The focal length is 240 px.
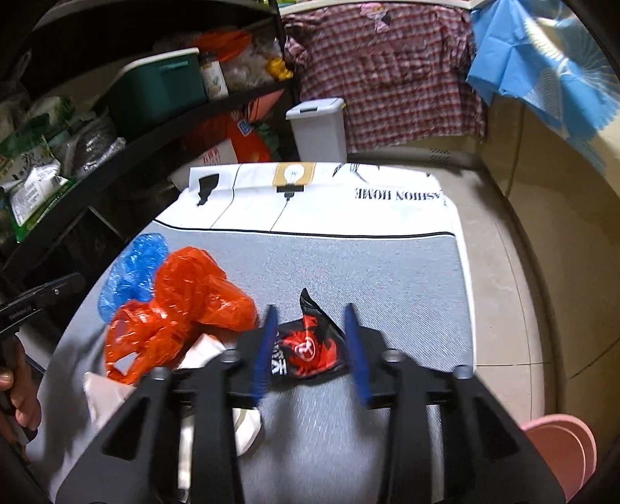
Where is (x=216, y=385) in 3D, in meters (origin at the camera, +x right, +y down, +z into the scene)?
(-0.029, 0.041, 0.061)

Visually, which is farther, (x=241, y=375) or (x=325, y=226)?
(x=325, y=226)

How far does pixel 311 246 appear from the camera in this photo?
242 mm

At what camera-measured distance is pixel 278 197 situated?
0.317m

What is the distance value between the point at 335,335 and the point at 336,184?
0.678ft

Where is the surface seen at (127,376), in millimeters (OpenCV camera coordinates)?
(-142, 95, 126)

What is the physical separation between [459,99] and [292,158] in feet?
2.551

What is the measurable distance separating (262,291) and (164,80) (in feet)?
1.655

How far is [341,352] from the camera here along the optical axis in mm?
147

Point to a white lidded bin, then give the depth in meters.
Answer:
[318,128], 0.778 meters

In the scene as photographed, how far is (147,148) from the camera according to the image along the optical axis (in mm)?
330

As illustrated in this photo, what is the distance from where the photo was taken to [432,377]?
66 mm

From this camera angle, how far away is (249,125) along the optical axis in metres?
0.728

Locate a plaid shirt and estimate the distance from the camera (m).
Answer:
(386, 70), 0.697 m

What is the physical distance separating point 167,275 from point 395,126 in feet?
3.330

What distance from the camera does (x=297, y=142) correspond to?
0.840m

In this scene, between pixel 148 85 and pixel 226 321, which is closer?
pixel 226 321

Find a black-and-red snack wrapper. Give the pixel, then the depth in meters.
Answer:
(310, 345), 0.144 meters

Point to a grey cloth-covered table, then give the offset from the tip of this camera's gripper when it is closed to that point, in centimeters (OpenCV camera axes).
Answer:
[349,263], offset (3.4, -2.8, 8.4)

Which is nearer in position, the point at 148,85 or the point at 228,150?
the point at 148,85

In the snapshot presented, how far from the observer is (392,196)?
26.9cm
